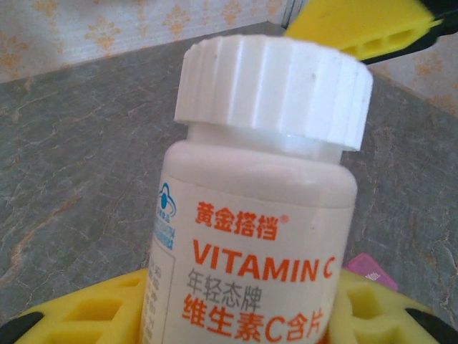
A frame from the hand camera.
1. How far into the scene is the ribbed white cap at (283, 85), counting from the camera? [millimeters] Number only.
49
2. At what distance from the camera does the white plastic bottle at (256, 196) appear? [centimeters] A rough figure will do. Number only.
5
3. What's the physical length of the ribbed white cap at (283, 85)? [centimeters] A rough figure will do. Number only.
4
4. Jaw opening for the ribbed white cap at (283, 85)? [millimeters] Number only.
16
